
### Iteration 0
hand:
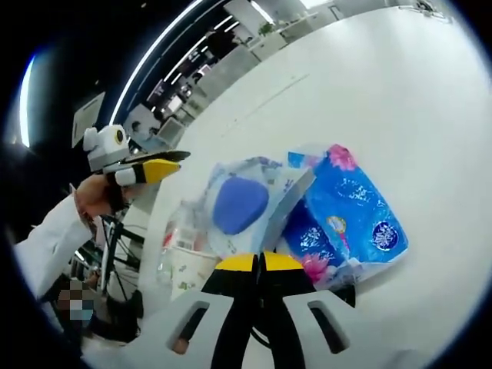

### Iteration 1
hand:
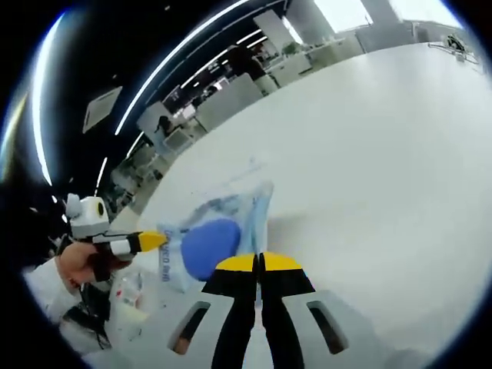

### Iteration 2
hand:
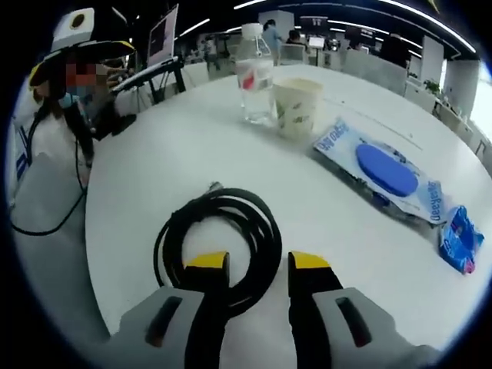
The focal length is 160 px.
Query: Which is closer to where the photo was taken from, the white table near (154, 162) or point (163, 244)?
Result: Point (163, 244).
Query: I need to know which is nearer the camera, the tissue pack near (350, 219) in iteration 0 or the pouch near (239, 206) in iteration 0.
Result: The tissue pack.
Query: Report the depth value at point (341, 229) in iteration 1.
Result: Around 5.6 in.
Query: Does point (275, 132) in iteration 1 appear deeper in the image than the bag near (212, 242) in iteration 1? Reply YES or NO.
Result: YES.
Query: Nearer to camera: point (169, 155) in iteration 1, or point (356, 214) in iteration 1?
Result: Point (356, 214) in iteration 1.
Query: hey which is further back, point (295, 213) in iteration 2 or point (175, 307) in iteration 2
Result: Point (295, 213) in iteration 2.
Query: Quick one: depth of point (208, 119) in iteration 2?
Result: Around 12.3 in.
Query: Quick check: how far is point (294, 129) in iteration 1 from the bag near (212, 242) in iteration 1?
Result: Around 11.1 in.
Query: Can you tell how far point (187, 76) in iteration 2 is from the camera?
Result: Around 62.2 in.
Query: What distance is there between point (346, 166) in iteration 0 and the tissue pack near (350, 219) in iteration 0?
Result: Around 2.2 in.
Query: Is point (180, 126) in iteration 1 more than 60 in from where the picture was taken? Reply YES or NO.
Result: YES.
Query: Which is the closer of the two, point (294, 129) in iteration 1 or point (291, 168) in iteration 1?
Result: Point (291, 168) in iteration 1.
